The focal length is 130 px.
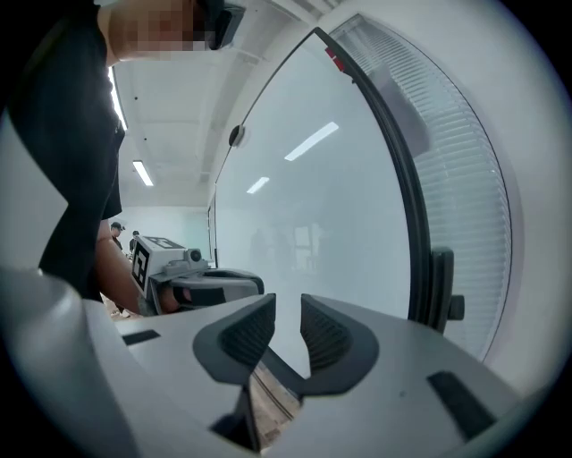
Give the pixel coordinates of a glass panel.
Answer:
(314, 196)

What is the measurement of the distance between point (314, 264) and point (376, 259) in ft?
0.336

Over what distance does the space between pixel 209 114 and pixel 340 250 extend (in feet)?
9.075

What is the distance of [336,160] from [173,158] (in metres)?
3.927

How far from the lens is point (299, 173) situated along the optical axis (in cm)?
24.1

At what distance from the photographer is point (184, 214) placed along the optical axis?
3.556 meters

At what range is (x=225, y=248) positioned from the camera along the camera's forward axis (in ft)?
2.439

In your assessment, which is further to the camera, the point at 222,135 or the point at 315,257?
the point at 222,135

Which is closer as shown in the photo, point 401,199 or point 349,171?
point 401,199

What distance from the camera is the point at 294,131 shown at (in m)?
0.247

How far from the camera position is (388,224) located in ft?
0.420

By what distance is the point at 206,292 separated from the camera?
120 millimetres

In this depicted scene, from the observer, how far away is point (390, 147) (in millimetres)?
114

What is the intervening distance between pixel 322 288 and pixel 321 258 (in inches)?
1.97

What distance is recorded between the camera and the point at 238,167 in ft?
1.779

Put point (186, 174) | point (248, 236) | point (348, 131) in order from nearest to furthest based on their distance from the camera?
1. point (348, 131)
2. point (248, 236)
3. point (186, 174)

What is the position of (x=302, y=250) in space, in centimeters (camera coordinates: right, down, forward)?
(2.7, 4.0, 24.1)

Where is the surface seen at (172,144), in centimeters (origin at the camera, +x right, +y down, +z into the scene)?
(-241.0, -177.9, 206.2)
